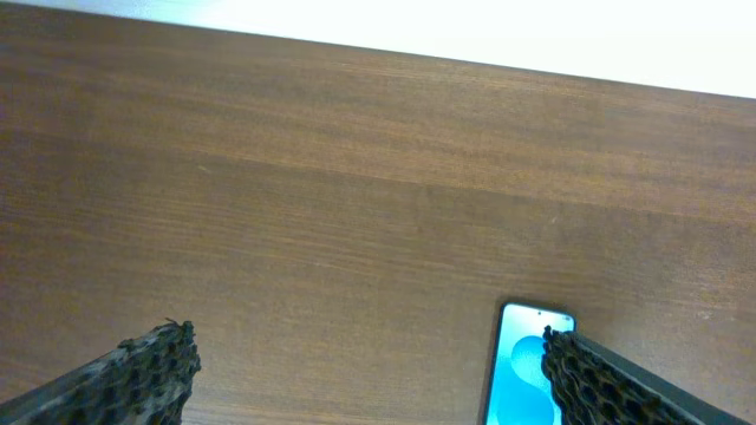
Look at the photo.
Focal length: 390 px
Give me the in-plane correction for aiming the gripper at the phone. [m] Reply in plain English.

Correction is 0.142 m right and 0.265 m down.

What is the depth gap between the gripper fingertips and the phone, along the approach direction only? [m] Reply in plain English.

Approximately 0.187 m.

